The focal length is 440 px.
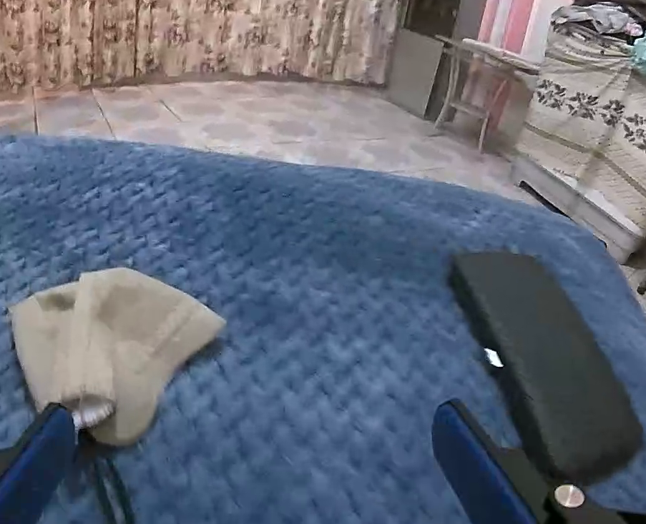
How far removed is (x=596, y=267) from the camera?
12.73 inches

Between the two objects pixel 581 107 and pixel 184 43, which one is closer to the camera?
pixel 581 107

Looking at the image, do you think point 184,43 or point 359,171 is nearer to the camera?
point 359,171

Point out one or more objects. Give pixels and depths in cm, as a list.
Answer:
- flat black case (544,362): 21.1 cm
- beige folded cloth (114,334): 15.8 cm

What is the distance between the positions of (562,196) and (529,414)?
1938 mm

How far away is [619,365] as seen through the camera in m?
0.236

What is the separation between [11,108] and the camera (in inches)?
63.57

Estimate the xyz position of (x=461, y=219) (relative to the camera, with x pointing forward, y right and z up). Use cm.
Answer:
(31.7, 10.4, 3.1)

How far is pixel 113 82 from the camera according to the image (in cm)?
195.4

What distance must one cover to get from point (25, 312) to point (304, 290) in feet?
0.457

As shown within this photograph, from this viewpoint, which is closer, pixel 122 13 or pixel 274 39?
pixel 122 13

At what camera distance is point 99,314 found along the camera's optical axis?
0.160m

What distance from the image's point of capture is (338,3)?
2.354 m

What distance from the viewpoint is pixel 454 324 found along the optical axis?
0.790 ft

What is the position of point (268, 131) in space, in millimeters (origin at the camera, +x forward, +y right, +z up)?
(1831, -222, 563)

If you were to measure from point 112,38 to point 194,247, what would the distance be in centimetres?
213.4

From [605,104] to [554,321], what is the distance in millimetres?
1808

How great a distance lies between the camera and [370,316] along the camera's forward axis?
231 millimetres
